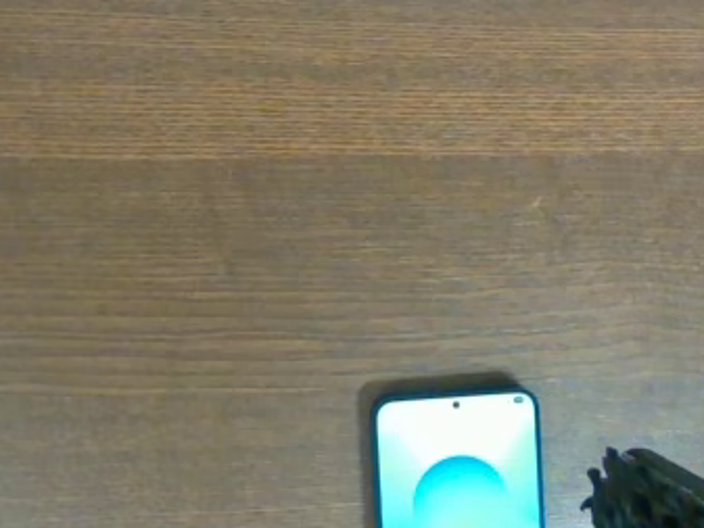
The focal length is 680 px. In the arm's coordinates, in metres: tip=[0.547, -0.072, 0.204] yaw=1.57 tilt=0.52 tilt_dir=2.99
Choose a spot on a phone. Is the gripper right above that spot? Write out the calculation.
Phone: at (454, 439)
Going straight down, the gripper lands at: (256, 340)
Offset right in the image ≈ 0.087 m
Offset up in the image ≈ -0.043 m
Image right, in the arm's axes = (cos(yaw), sin(yaw)) = (cos(1.57), sin(1.57)) = (0.001, 1.000)
Image up, in the arm's axes = (-sin(yaw), cos(yaw)) = (-1.000, 0.001)
Move = offset right × image right + offset up × image up = 0.087 × (0.001, 1.000) + (-0.043) × (-1.000, 0.001) = (0.043, 0.087) m
Goal = tip + move = (0.547, -0.072) + (0.043, 0.087) = (0.590, 0.015) m
Length of the move = √(0.043² + 0.087²) = 0.097 m
Lined up (within 0.02 m)? 0.097 ≥ 0.02, so no
